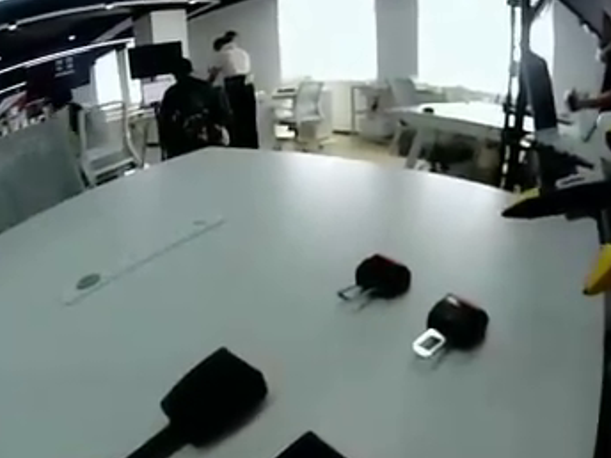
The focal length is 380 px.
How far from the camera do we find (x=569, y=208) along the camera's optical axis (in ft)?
0.989

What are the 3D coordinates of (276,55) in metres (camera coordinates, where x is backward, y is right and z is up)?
(-5.095, -0.415, 2.557)

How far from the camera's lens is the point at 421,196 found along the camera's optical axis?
690mm

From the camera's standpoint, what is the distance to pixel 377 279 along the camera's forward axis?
1.289ft

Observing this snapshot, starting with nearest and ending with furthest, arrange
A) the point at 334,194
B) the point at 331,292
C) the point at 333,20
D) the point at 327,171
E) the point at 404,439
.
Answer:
1. the point at 404,439
2. the point at 331,292
3. the point at 334,194
4. the point at 327,171
5. the point at 333,20

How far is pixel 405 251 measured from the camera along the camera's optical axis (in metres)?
0.488

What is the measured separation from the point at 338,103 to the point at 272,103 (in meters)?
0.835

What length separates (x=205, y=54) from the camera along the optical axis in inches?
225.15

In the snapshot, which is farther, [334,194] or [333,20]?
[333,20]

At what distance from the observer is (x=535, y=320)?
1.111 feet

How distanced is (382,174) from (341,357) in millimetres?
573

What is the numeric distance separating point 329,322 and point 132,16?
6787mm

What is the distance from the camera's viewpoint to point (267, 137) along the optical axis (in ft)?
14.045

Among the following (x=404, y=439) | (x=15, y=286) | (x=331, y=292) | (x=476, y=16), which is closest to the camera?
(x=404, y=439)

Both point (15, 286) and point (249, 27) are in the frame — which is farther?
point (249, 27)

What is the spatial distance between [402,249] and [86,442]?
0.430 metres

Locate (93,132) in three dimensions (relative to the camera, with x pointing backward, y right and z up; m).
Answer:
(-2.528, -1.615, 0.819)

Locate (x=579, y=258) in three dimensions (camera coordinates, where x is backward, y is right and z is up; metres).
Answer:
(-0.455, 0.410, -0.023)

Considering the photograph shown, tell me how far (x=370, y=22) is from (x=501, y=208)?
446.4cm

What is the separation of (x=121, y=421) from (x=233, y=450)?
0.340 ft

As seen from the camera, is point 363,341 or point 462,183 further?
point 462,183

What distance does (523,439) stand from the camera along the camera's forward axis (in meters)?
0.214

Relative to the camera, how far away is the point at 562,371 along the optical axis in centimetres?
26.9
